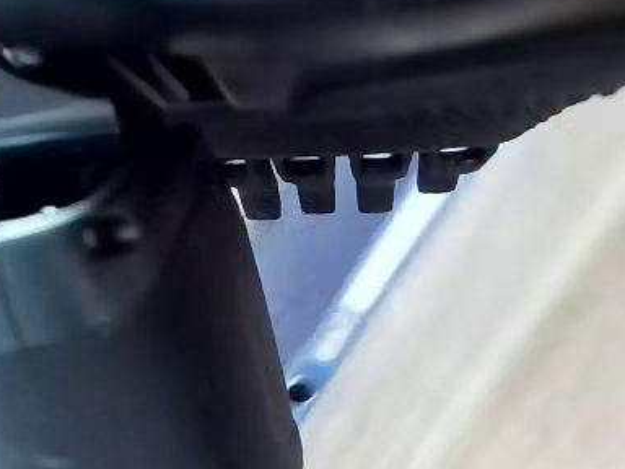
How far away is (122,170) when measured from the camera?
0.177ft

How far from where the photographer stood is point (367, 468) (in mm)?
289

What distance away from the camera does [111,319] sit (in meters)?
0.051

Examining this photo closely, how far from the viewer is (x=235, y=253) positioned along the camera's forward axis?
0.214 feet

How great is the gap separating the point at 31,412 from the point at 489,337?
9.69 inches

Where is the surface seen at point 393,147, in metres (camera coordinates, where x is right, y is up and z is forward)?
(0.012, 0.013, 0.074)

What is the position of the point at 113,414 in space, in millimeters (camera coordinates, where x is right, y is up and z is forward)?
(-22, -19, 53)

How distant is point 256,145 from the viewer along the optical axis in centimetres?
6.9

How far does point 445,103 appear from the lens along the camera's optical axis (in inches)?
2.41

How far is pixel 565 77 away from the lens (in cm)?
5.6

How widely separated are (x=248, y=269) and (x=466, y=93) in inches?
1.42

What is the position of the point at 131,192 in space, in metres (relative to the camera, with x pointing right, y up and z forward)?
(-0.019, 0.004, 0.053)

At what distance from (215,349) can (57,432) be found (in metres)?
0.019

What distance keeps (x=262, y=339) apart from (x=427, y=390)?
233 mm

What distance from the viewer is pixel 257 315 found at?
7.0 centimetres

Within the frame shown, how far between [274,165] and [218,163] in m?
0.042

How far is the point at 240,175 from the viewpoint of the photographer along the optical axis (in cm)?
10.8

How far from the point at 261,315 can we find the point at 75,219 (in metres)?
0.031
